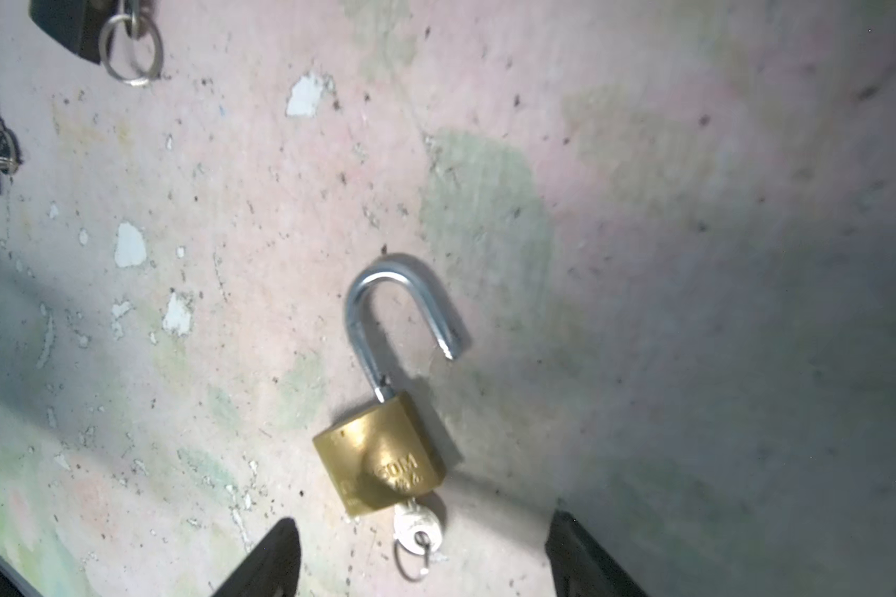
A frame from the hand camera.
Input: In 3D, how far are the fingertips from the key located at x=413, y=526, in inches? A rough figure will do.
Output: Roughly 1 inch.
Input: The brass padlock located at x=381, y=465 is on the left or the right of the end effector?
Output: Left.
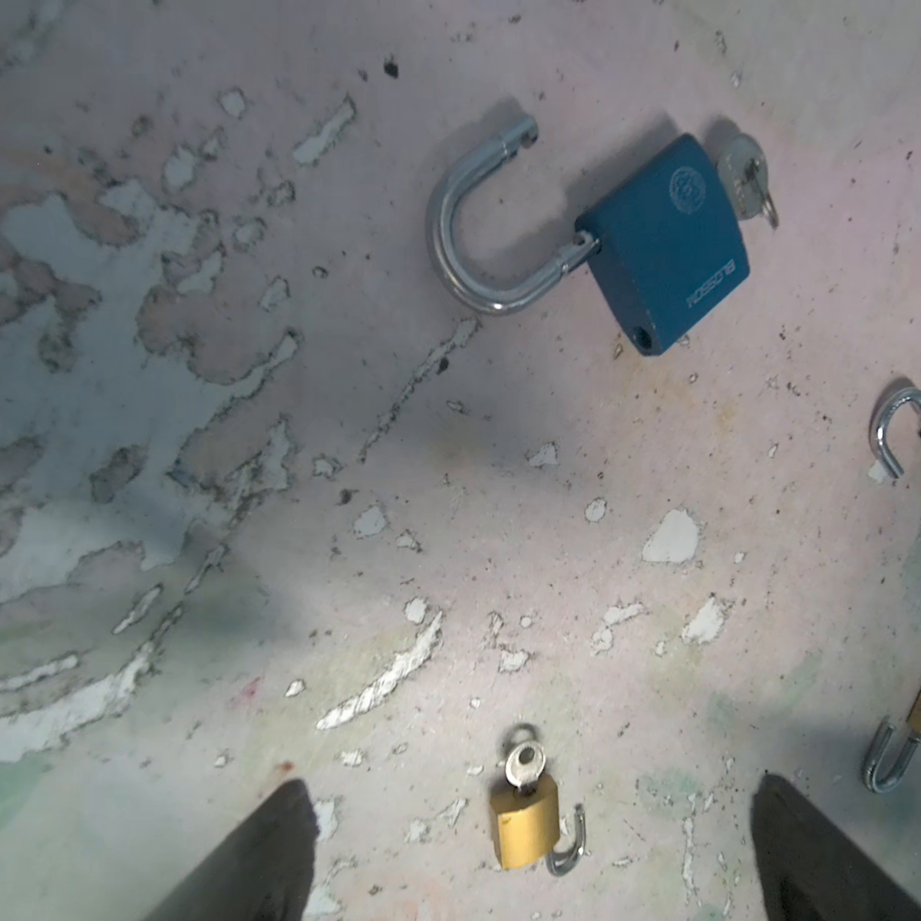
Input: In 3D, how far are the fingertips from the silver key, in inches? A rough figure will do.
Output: Roughly 6 inches.
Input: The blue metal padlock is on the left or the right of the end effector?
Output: Right.
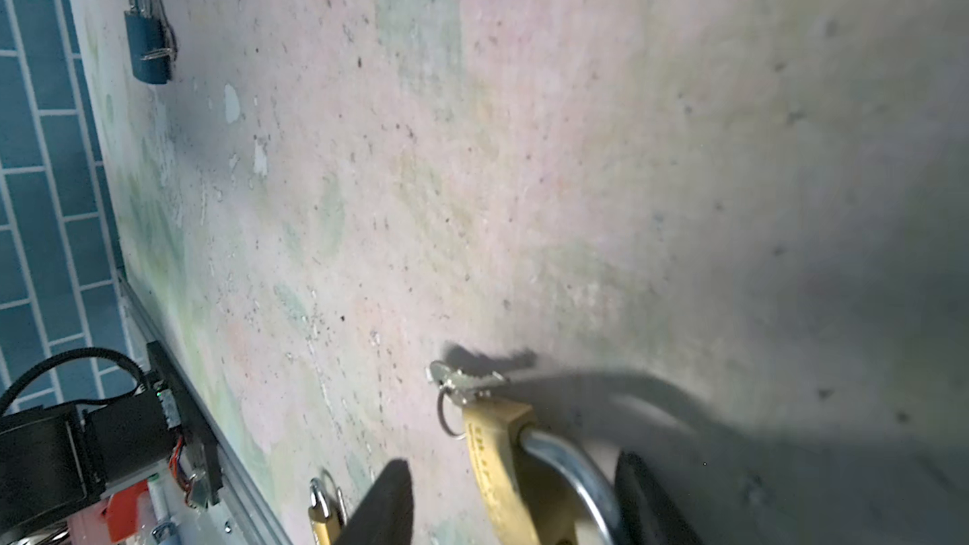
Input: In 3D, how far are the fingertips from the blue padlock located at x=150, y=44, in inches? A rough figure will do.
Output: Roughly 12 inches.
